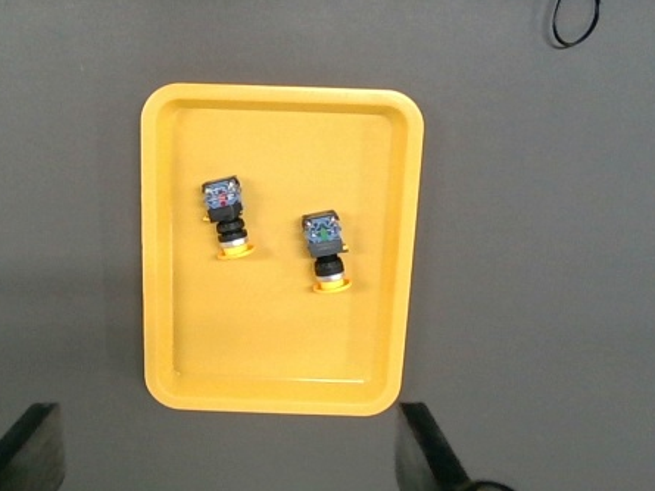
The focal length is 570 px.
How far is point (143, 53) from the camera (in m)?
0.547
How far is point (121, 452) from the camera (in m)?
0.639
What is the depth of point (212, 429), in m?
0.630
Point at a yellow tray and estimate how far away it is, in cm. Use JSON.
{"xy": [243, 337], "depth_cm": 60.5}
